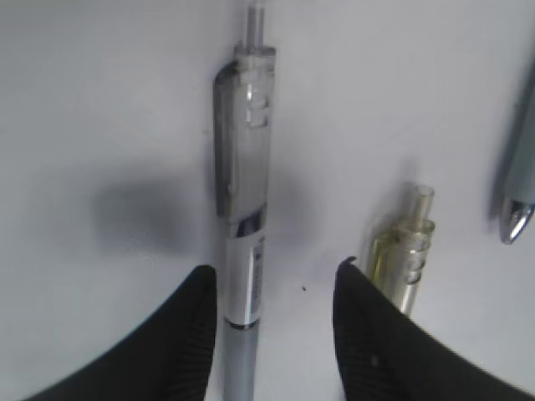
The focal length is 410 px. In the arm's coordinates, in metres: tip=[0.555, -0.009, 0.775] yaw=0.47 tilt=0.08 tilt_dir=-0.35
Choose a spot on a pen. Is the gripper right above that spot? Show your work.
Pen: pixel (244, 83)
Spot straight below the gripper: (273, 268)
Gap right in the picture ≈ -0.009 m
Gap up in the picture ≈ 0.060 m
Picture right, in the arm's axes = (cos(yaw), sin(yaw)) = (cos(0.47), sin(0.47)) = (0.892, 0.453)
Picture up, in the arm's axes = (-sin(yaw), cos(yaw)) = (-0.453, 0.892)
Move = gap right * picture right + gap up * picture up = -0.009 * (0.892, 0.453) + 0.060 * (-0.453, 0.892) = (-0.035, 0.049) m
New position = tip + move = (0.555, -0.009) + (-0.035, 0.049) = (0.520, 0.040) m
Length of the move = sqrt((-0.035)^2 + 0.049^2) = 0.060 m
Lined up (within 0.02 m)? 0.060 >= 0.02, so no
